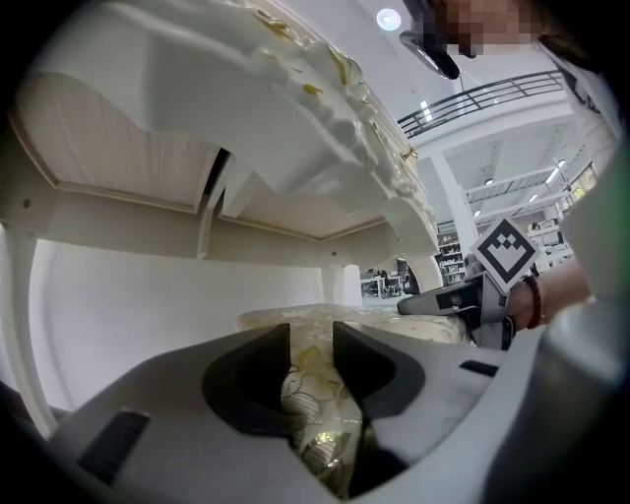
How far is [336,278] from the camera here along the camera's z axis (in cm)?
55.6

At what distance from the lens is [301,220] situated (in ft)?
1.09

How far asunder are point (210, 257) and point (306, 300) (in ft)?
1.25

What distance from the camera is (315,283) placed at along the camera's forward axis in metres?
0.60

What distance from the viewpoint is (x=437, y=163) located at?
1829 mm

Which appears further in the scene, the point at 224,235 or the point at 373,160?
the point at 224,235

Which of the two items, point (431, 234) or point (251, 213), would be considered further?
point (251, 213)

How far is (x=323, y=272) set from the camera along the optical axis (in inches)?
22.58

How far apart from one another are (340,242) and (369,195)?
1.496 ft

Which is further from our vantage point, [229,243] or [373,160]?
[229,243]

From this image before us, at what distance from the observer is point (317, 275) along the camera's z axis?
1.994 feet

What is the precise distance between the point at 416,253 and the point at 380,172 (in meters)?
0.22

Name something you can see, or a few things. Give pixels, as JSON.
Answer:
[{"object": "cushion", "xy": [317, 393]}]

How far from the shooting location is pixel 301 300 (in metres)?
0.55

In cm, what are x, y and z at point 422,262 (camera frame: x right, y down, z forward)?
(28.2, 2.4, 33.4)

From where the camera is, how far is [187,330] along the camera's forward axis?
284mm

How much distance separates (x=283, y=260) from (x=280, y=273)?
0.235 feet

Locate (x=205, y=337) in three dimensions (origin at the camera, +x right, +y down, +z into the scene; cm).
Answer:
(-28.3, 22.2, 31.1)
